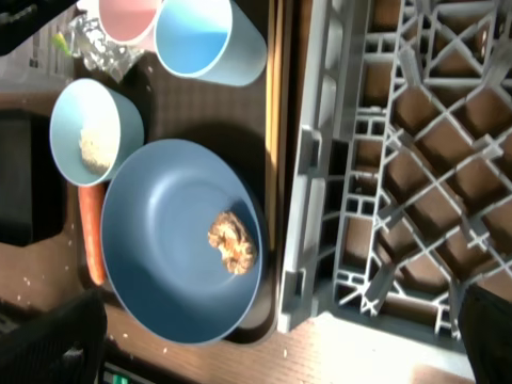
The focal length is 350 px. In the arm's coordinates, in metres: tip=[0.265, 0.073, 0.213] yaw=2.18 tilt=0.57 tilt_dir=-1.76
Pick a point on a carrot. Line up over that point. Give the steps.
Carrot: pixel (91, 193)
Going straight down, the gripper lands at: (387, 227)
Gap right in the image ≈ -0.345 m
Gap up in the image ≈ 0.020 m
Image right, in the arm's axes = (cos(yaw), sin(yaw)) = (cos(2.18), sin(2.18)) = (-0.572, 0.820)
Image up, in the arm's axes = (-sin(yaw), cos(yaw)) = (-0.820, -0.572)
Move = gap right × image right + gap up × image up = -0.345 × (-0.572, 0.820) + 0.020 × (-0.820, -0.572) = (0.181, -0.294) m
New position = tip + move = (0.265, 0.073) + (0.181, -0.294) = (0.446, -0.221) m
Length of the move = √(0.181² + (-0.294)²) = 0.345 m
Lined up to begin with (within 0.02 m)? 0.345 ≥ 0.02, so no
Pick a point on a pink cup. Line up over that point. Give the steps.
Pink cup: pixel (131, 21)
Going straight down, the gripper lands at: (387, 227)
Gap right in the image ≈ -0.223 m
Gap up in the image ≈ 0.182 m
Image right, in the arm's axes = (cos(yaw), sin(yaw)) = (cos(2.18), sin(2.18)) = (-0.572, 0.820)
Image up, in the arm's axes = (-sin(yaw), cos(yaw)) = (-0.820, -0.572)
Move = gap right × image right + gap up × image up = -0.223 × (-0.572, 0.820) + 0.182 × (-0.820, -0.572) = (-0.022, -0.287) m
New position = tip + move = (0.265, 0.073) + (-0.022, -0.287) = (0.243, -0.214) m
Length of the move = √((-0.022)² + (-0.287)²) = 0.288 m
Lined up to begin with (within 0.02 m)? 0.288 ≥ 0.02, so no
